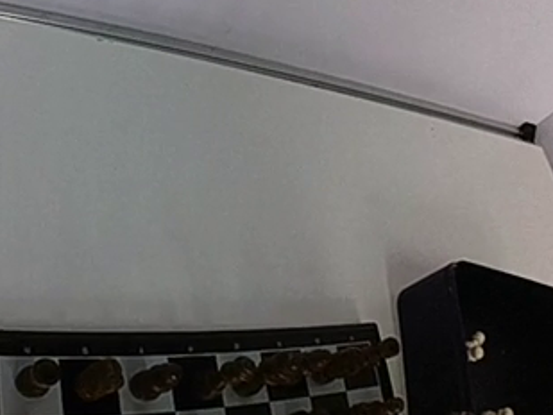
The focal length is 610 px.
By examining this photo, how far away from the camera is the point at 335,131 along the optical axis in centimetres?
54.4

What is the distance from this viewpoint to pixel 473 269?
0.467 m

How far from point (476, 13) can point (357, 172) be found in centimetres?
21.2

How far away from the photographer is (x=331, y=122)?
21.48 inches

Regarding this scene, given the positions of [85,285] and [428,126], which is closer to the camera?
[85,285]

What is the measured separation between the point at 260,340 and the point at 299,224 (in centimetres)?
11.4

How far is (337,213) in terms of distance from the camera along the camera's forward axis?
494mm

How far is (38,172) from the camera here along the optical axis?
355mm

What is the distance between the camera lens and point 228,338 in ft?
1.193

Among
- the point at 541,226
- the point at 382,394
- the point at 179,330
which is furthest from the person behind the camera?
the point at 541,226

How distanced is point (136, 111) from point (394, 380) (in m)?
0.276

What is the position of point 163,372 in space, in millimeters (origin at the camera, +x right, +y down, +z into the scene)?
(-54, 83, 294)

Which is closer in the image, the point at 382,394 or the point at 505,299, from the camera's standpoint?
the point at 382,394

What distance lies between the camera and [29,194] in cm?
34.4

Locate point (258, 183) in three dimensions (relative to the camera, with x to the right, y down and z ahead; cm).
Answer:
(-1.4, -1.8, 45.8)

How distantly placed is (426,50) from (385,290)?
26.9cm

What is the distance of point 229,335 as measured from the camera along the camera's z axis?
1.201 feet

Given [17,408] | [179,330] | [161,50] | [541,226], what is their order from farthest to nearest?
1. [541,226]
2. [161,50]
3. [179,330]
4. [17,408]

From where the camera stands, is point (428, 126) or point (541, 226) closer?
point (428, 126)

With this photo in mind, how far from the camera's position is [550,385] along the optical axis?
0.523 metres

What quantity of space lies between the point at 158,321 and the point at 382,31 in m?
0.357

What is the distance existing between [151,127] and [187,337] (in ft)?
0.515

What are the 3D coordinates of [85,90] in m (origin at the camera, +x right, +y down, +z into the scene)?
(-0.133, -0.081, 0.405)
